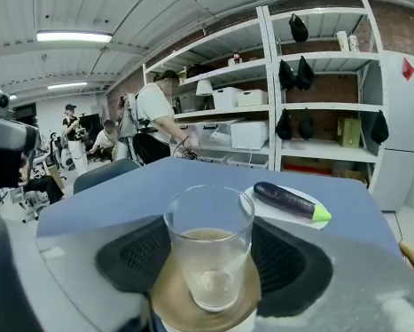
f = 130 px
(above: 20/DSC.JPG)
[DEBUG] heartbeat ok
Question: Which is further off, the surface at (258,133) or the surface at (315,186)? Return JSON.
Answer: {"value": "surface at (258,133)"}

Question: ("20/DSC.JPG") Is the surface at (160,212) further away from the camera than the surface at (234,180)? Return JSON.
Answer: {"value": false}

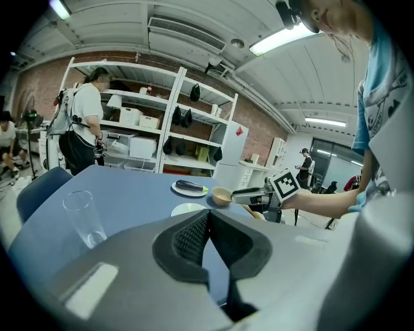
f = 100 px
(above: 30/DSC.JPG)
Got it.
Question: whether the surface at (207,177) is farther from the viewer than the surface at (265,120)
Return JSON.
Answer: {"value": false}

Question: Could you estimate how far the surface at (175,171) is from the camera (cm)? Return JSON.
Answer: {"value_cm": 201.5}

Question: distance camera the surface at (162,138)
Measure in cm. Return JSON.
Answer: {"value_cm": 123.4}

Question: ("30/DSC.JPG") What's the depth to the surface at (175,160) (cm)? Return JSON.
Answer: {"value_cm": 148.9}

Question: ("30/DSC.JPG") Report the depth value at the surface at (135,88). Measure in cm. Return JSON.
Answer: {"value_cm": 125.6}

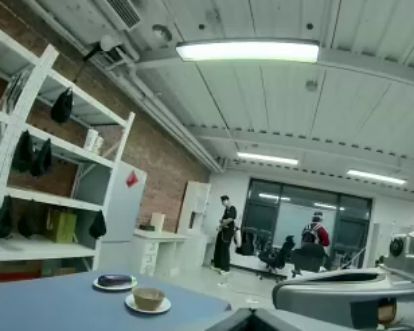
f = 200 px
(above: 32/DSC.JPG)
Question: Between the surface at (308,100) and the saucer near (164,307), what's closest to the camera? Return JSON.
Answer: {"value": "saucer near (164,307)"}

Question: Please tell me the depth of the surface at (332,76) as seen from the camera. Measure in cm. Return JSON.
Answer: {"value_cm": 190.4}

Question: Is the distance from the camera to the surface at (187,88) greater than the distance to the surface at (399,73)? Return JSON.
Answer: {"value": true}

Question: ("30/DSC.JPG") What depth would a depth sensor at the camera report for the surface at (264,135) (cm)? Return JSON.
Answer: {"value_cm": 293.9}

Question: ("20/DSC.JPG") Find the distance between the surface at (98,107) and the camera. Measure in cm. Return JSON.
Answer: {"value_cm": 422.1}

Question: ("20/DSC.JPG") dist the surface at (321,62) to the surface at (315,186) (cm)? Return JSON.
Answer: {"value_cm": 130.9}

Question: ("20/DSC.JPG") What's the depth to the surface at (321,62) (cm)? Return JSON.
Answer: {"value_cm": 76.4}

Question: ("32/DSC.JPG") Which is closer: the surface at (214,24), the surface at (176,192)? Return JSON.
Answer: {"value": "surface at (214,24)"}

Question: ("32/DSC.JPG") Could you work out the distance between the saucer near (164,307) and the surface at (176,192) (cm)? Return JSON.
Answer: {"value_cm": 367.4}

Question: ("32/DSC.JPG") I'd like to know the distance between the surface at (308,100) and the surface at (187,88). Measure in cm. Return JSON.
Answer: {"value_cm": 165.8}

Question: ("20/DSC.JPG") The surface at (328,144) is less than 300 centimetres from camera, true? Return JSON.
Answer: {"value": true}

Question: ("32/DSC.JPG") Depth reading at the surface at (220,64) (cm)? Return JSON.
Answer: {"value_cm": 236.8}

